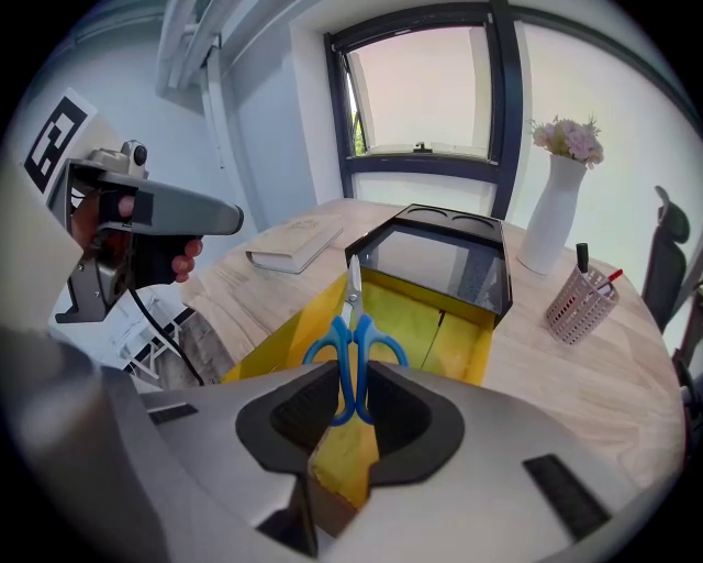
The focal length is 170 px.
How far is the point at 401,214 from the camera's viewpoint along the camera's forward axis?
311 millimetres

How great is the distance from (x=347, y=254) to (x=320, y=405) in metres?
0.181

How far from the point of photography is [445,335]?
0.603 feet

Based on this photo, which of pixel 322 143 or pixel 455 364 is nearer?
pixel 455 364

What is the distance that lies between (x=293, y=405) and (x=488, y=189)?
41.04 inches

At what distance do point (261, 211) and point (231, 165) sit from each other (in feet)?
1.571

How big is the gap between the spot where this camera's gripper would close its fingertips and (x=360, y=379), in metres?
0.020

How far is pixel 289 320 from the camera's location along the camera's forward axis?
0.580 feet

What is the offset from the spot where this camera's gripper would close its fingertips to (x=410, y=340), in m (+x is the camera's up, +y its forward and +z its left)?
(-0.021, 0.083, -0.076)

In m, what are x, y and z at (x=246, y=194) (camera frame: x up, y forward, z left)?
(0.700, 1.136, 0.878)

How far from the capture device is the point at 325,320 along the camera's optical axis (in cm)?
22.5

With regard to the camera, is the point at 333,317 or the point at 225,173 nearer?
the point at 333,317

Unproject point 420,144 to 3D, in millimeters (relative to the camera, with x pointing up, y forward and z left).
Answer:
(824, 811, -406)

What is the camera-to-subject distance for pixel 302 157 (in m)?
0.768

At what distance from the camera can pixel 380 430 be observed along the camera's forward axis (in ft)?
0.276

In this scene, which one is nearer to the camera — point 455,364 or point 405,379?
point 405,379

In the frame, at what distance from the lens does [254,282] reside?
12.83 inches

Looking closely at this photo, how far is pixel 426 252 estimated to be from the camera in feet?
0.754

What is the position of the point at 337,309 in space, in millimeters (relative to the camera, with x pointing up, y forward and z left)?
(-44, 237, 23)

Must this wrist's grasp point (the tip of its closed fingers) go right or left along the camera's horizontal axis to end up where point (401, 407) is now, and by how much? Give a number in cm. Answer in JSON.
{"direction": "right", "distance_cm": 3.1}

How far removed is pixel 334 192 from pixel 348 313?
3.452ft

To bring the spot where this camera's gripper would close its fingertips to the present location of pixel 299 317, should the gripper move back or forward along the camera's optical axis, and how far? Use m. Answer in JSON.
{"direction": "forward", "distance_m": 0.080}

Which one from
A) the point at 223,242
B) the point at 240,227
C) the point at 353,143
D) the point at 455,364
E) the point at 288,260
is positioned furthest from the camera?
the point at 223,242

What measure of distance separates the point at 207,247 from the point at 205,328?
3.909ft

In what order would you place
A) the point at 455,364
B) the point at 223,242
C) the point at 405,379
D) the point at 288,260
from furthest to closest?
the point at 223,242
the point at 288,260
the point at 455,364
the point at 405,379

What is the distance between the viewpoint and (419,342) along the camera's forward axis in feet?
0.606

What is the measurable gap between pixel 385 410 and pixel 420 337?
125 millimetres
